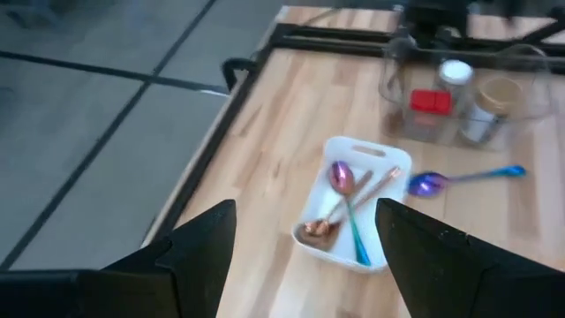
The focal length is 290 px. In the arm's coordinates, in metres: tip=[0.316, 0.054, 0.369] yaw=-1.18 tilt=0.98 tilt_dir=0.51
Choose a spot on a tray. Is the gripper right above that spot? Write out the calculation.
Tray: at (367, 155)
Where the gripper would land: below the image
Offset right in the image ≈ 0.078 m
Offset up in the image ≈ 0.249 m
Image right, in the arm's axes = (cos(yaw), sin(yaw)) = (cos(-1.18), sin(-1.18)) = (0.381, -0.925)
Image up, in the arm's axes = (-sin(yaw), cos(yaw)) = (0.925, 0.381)
Move = offset right * image right + offset up * image up = 0.078 * (0.381, -0.925) + 0.249 * (0.925, 0.381) = (0.260, 0.023) m
New position = tip + move = (0.316, 0.054) + (0.260, 0.023) = (0.576, 0.077) m
Length of the move = sqrt(0.260^2 + 0.023^2) = 0.261 m
Lined up (within 0.02 m)? 0.261 >= 0.02, so no
